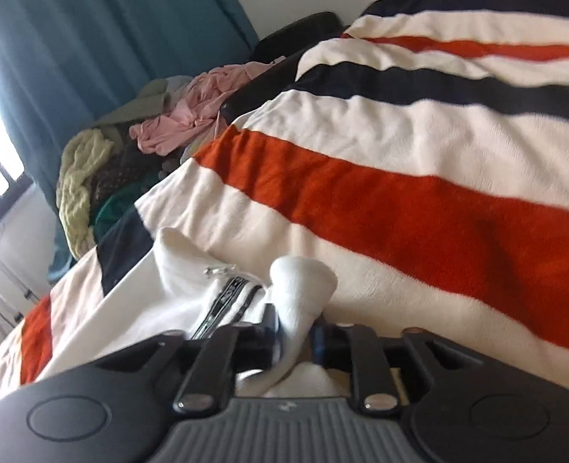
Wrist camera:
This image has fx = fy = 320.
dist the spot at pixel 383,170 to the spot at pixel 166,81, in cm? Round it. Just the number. 128
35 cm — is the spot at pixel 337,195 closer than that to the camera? Yep
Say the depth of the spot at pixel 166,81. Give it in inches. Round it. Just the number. 48
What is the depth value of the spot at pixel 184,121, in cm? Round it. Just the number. 104
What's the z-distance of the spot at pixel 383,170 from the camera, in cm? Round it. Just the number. 26
